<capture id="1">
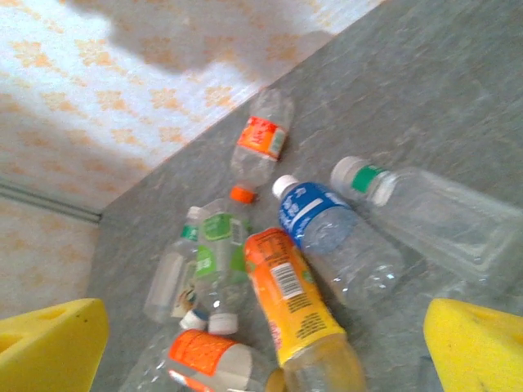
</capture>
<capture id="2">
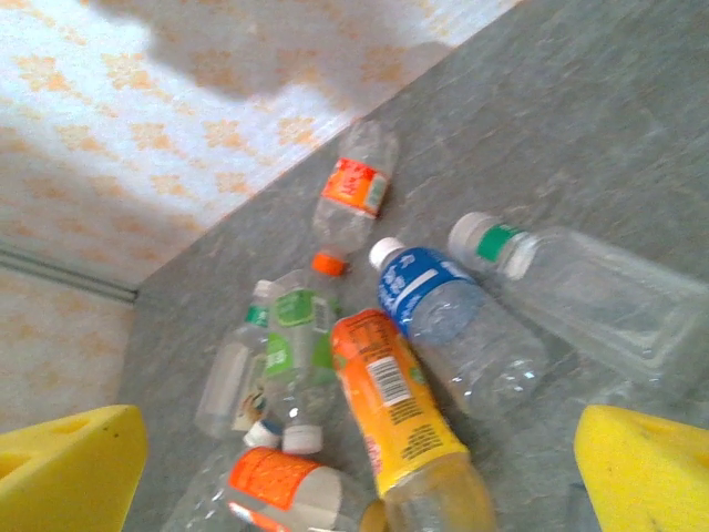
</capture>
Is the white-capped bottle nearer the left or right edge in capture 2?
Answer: right
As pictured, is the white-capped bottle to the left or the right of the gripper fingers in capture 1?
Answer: right
